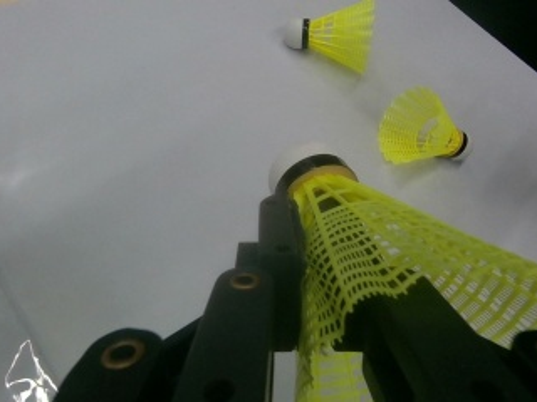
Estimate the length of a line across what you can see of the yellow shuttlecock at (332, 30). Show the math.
Actual size ≈ 7.5 cm
Edge pixels: (289, 23), (370, 37)
Size in pixels = sqrt((370 - 289)^2 + (37 - 23)^2) = 82 px
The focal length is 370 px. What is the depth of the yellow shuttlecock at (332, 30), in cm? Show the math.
Depth = focal length * actual size / size in pixels = 370 * 7.5 / 82 = 33.8 cm
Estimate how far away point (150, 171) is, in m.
0.263
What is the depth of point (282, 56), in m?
0.347
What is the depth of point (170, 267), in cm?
23.7
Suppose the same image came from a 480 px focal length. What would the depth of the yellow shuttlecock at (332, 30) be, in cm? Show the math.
Depth = focal length * actual size / size in pixels = 480 * 7.5 / 82 = 43.9 cm
